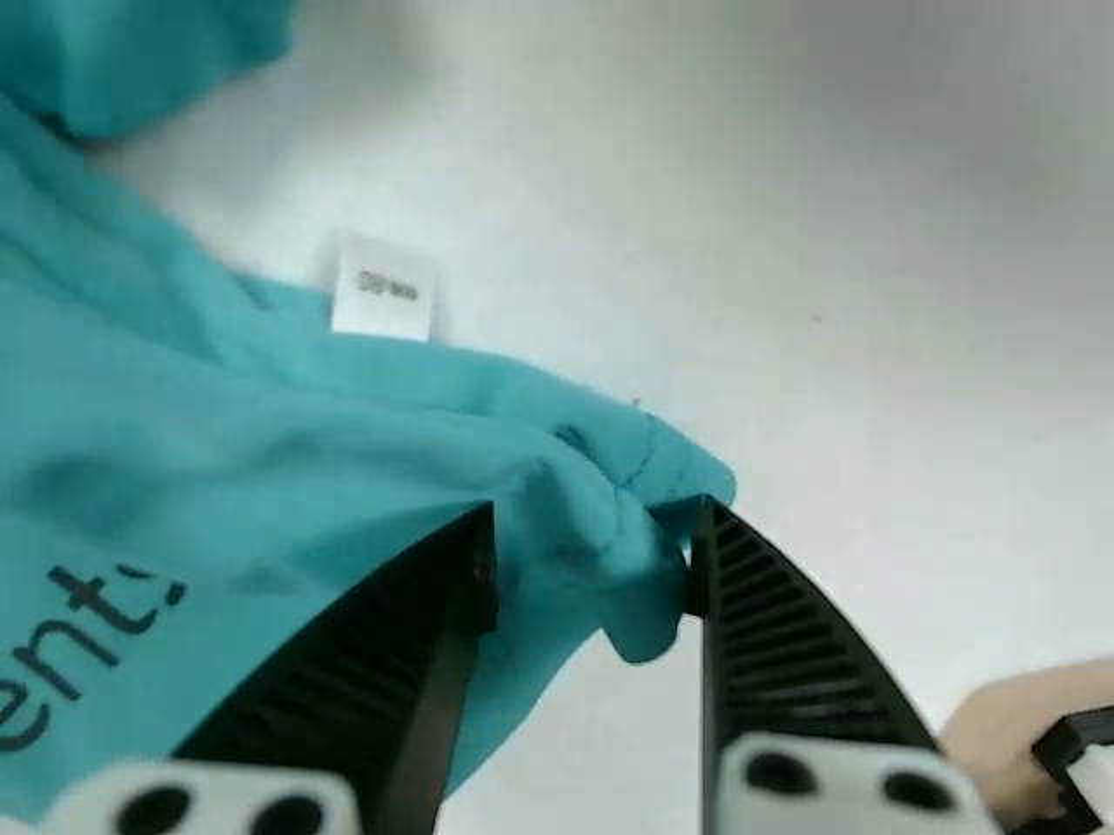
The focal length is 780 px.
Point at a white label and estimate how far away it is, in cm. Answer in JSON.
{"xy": [385, 301], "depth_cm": 13.0}
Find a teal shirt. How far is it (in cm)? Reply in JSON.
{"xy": [261, 453], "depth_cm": 12.9}
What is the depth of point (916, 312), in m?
0.144
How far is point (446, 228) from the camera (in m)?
0.129
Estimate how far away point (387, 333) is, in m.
0.130
